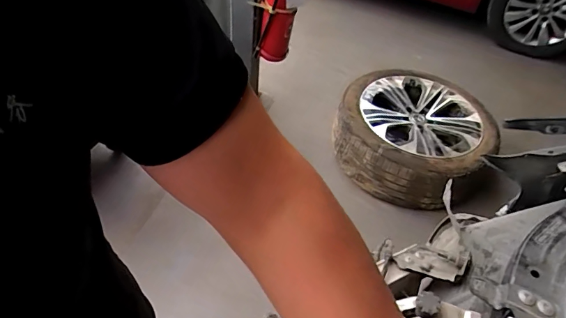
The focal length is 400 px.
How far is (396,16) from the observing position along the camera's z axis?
8.399 ft

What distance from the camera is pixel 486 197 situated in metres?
1.443

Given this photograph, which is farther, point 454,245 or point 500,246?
point 454,245

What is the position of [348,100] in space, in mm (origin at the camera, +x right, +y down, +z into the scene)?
(266, -241, 1629)

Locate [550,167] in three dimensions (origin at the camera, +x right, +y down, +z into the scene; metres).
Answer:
(0.449, 0.013, 0.671)

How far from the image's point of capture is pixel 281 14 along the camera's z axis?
151.7 centimetres

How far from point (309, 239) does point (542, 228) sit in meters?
0.395

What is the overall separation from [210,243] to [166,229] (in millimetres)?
166

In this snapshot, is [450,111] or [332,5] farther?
[332,5]

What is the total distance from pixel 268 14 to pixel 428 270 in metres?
1.143

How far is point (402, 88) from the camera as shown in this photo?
1.742 metres

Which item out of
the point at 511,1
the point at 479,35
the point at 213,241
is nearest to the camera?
the point at 213,241

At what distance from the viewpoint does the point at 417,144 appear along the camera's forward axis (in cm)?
156.7

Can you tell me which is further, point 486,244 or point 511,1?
point 511,1

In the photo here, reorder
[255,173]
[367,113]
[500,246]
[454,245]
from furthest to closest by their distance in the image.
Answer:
1. [367,113]
2. [454,245]
3. [500,246]
4. [255,173]

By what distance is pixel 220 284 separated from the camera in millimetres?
1344

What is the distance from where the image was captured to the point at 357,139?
1520 mm

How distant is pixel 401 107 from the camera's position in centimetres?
162.0

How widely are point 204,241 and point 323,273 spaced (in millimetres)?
1227

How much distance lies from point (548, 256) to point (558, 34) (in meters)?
2.314

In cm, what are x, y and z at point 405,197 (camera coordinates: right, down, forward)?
(46.8, 14.5, 152.8)

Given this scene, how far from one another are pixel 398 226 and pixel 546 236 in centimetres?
113.2

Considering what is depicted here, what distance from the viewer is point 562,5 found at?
219.4 centimetres
